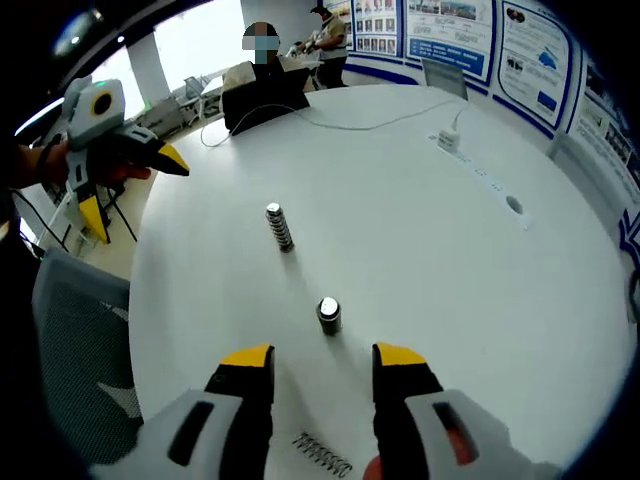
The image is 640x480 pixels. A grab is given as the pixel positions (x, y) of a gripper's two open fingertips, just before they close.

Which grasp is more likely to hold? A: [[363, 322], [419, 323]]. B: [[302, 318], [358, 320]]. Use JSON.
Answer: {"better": "B", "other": "misses"}

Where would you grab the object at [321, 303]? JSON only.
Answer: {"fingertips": [[306, 324], [354, 314]]}

